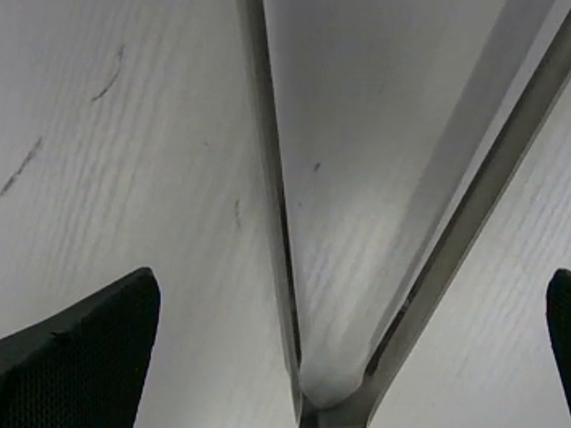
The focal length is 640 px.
The distance from the camera to the surface at (357, 127) exceeds that to the surface at (106, 402) by 6.2 cm.
Measured in 3D, the distance from the white table seen at (41, 13) to the surface at (521, 313) is 17.0 cm.
The white table seen at (41, 13) sits 18.2 cm from the camera.
In the real scene, the surface at (198, 180) and the surface at (382, 179) are separated by 5.5 cm, point to point.
Measured from the camera, the surface at (382, 179) is 19.0 cm away.
